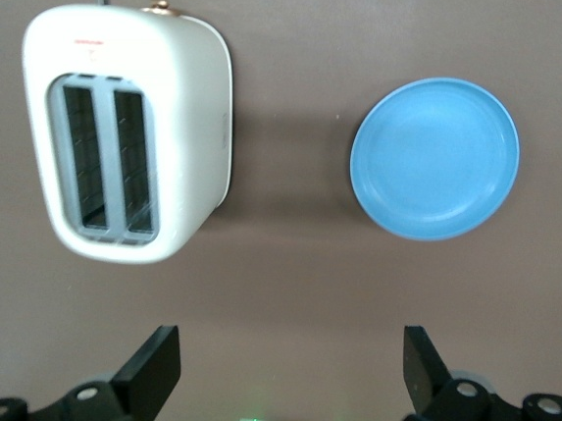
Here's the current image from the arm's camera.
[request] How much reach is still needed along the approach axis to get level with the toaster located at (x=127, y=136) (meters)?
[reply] Still 0.170 m.
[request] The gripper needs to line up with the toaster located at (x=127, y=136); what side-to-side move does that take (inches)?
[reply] Probably 6.1 in to the left.
